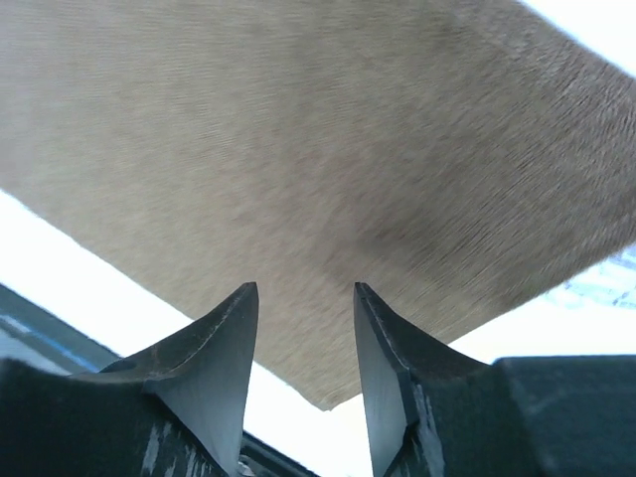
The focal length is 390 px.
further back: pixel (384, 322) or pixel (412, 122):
Pixel (412, 122)
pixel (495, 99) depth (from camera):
11.2 cm
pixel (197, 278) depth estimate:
23.1 cm
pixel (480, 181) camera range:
12.8 cm
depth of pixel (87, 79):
17.1 cm
